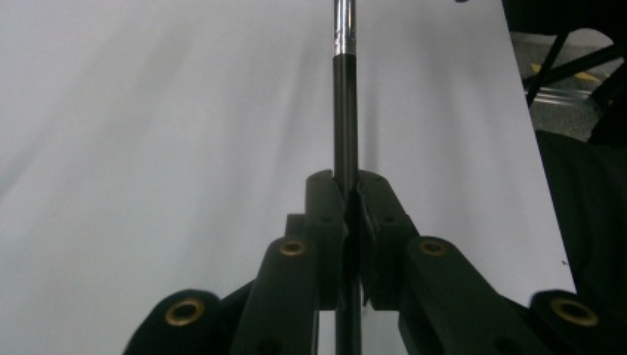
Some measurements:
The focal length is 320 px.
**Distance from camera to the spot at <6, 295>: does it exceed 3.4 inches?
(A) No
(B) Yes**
(B)

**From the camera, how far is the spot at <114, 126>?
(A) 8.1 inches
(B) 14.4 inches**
(A)

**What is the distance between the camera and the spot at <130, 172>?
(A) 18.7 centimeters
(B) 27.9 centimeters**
(A)

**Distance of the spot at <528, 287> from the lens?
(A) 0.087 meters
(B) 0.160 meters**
(B)

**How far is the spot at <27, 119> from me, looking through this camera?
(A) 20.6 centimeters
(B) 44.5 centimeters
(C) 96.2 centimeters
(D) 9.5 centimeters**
(A)

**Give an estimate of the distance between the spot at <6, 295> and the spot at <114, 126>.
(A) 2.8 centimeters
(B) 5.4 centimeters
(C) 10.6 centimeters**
(C)

